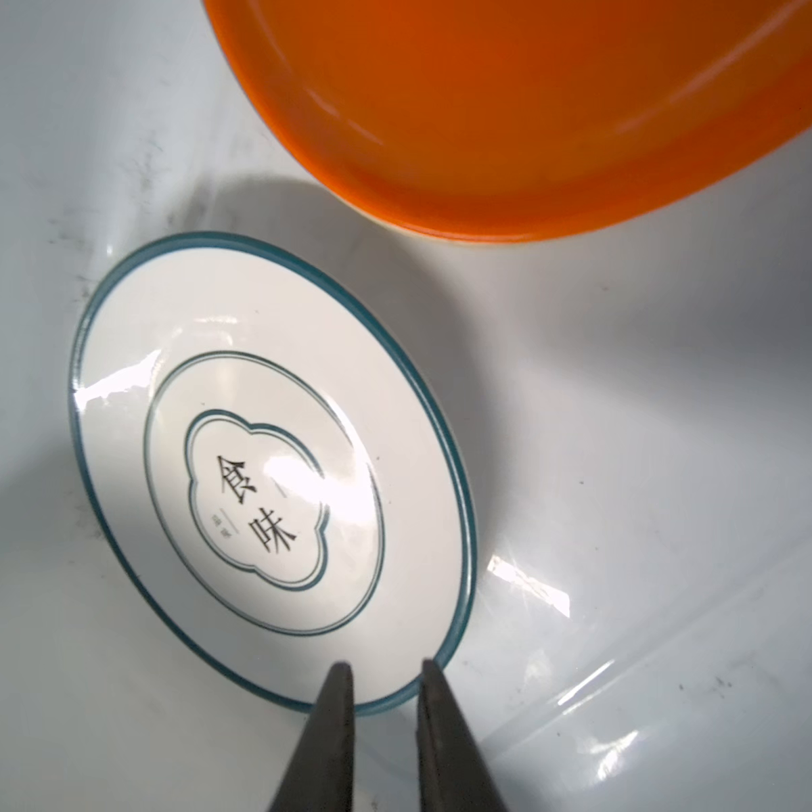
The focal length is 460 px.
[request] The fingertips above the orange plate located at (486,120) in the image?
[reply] no
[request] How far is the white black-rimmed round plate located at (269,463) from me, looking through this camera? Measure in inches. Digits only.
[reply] 7.0
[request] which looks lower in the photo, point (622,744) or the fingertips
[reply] point (622,744)
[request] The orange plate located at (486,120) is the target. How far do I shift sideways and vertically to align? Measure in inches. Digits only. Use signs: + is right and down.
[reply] (+0.9, -3.8)
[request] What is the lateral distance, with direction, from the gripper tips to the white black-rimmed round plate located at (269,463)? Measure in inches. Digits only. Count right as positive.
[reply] -1.6
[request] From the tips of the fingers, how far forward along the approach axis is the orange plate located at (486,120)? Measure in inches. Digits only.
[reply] 1.8
